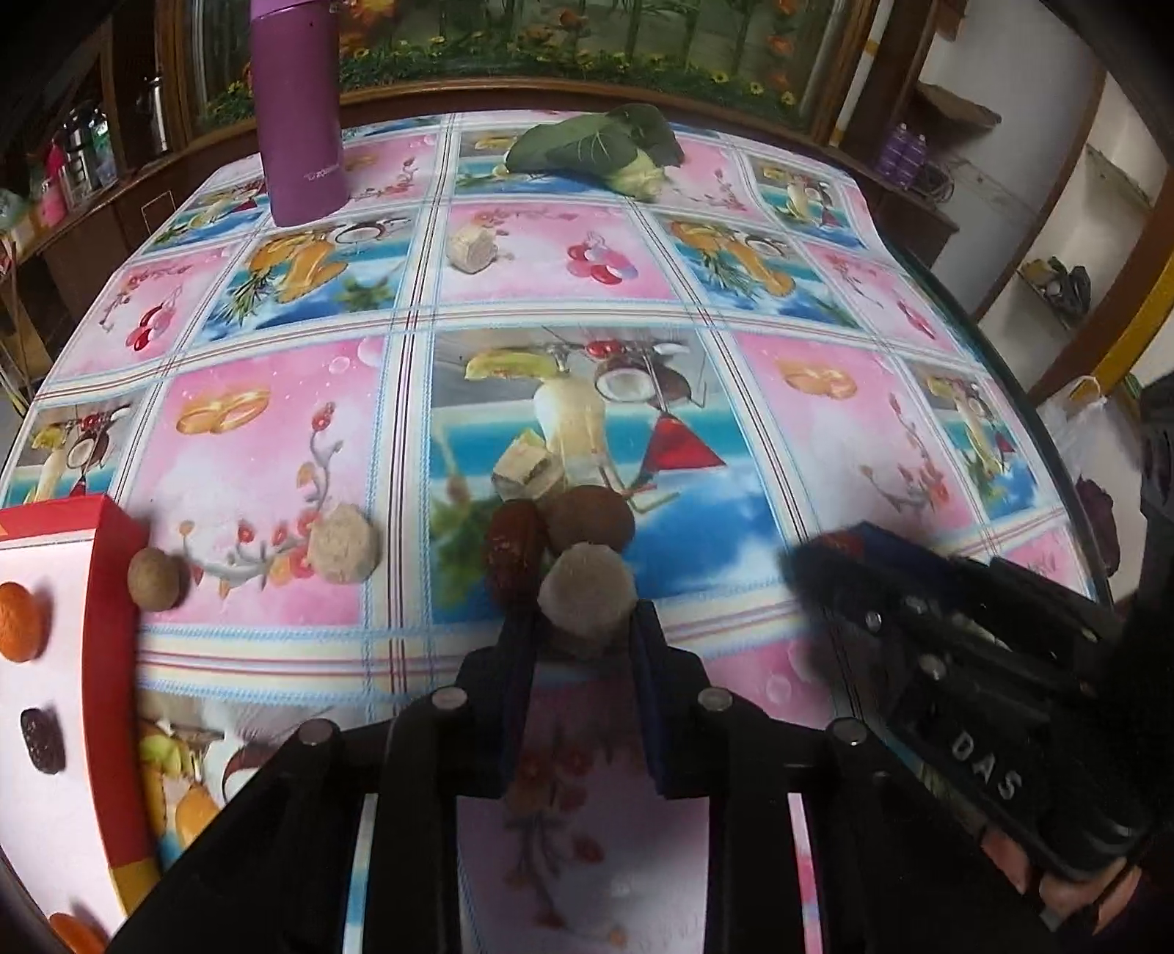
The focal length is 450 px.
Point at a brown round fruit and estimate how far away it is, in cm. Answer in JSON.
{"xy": [591, 519], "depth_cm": 12.6}
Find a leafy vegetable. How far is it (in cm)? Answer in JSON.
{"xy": [595, 151], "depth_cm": 27.0}
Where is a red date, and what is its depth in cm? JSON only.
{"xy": [512, 549], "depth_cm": 12.4}
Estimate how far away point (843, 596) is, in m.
0.117
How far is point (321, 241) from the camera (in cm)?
22.2
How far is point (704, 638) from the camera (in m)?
0.133
